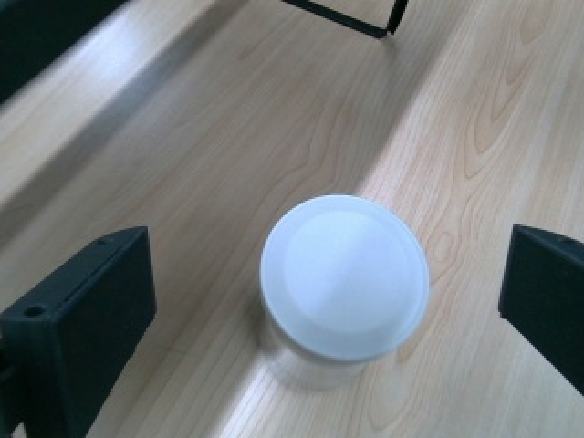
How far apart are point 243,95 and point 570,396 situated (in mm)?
344

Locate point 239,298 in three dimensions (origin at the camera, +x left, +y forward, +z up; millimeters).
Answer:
(37, 283, -57)

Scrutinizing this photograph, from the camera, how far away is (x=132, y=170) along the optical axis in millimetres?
328

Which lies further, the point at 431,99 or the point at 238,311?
the point at 431,99

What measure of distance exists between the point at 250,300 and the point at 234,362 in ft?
0.142

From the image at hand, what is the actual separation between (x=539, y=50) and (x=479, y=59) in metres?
0.070

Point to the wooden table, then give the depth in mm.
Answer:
(480, 117), 372 mm

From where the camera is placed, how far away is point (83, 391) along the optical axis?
2.47 inches

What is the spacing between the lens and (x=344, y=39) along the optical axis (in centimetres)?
41.4

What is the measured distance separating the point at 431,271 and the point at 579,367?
0.232 meters

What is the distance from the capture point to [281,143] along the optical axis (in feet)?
1.140

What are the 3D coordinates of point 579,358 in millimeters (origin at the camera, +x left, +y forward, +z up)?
(-53, 73, -26)

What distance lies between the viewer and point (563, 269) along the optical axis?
77 mm

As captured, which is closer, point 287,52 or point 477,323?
point 477,323

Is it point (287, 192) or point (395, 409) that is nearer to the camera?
point (395, 409)

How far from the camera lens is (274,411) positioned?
0.822 feet

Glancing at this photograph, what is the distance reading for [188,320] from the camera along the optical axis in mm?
274

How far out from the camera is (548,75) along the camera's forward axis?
1.320 feet

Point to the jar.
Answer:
[344,274]
